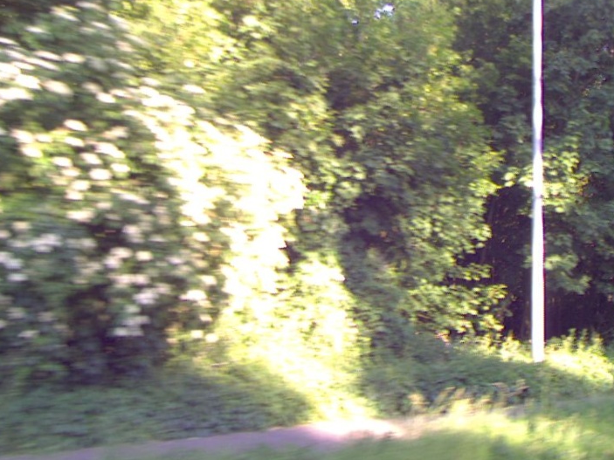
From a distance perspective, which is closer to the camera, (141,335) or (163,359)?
(141,335)

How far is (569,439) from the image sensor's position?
25.8ft

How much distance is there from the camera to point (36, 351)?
10225mm

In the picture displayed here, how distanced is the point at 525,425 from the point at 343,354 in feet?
17.6

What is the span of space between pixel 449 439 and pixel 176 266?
3.43m

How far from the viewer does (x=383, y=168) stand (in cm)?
1445

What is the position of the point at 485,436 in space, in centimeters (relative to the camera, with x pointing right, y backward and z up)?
(153, -735, -171)

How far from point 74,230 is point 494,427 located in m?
4.54

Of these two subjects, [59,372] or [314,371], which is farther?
[314,371]

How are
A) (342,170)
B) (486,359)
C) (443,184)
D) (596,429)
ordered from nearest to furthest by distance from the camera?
(596,429)
(486,359)
(342,170)
(443,184)

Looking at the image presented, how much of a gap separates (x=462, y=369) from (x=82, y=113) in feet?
22.2

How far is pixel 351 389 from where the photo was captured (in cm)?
1126

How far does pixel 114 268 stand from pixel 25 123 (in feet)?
5.57

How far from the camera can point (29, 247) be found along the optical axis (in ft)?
27.1

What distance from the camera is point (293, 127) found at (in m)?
13.6

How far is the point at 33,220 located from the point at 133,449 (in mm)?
2392

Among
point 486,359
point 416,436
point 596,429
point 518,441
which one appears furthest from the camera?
point 486,359

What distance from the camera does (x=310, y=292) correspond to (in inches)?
533

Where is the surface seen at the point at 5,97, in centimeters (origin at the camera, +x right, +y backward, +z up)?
(-279, -812, 118)

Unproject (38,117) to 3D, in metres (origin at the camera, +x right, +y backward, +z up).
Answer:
(-2.88, -9.41, 1.15)

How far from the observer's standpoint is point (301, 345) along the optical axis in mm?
12962

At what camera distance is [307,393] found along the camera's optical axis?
35.8ft

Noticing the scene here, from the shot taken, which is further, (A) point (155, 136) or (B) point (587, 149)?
(B) point (587, 149)
